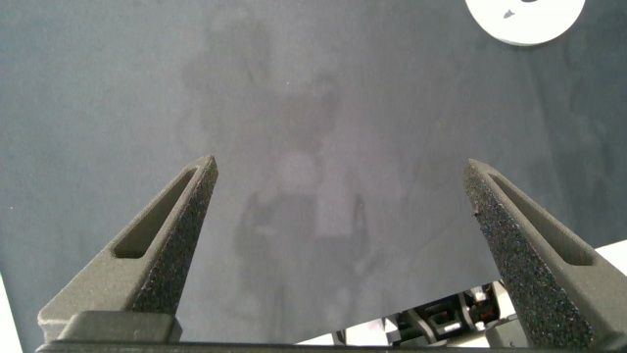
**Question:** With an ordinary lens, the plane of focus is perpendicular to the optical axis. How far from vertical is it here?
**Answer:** 85°

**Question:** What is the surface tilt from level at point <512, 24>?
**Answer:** 5°

